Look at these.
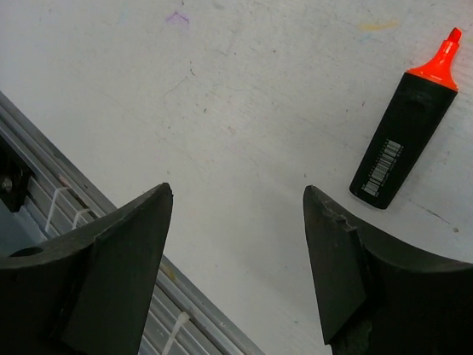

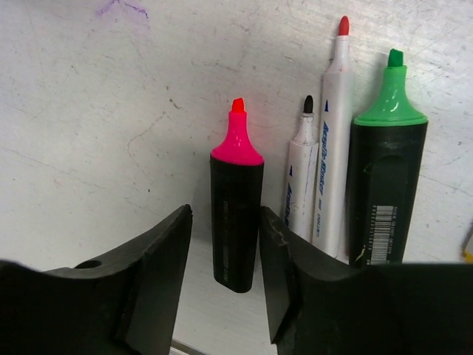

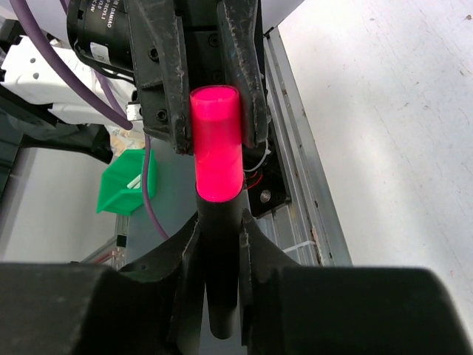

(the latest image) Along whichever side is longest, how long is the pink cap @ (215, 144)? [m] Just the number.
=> 0.039
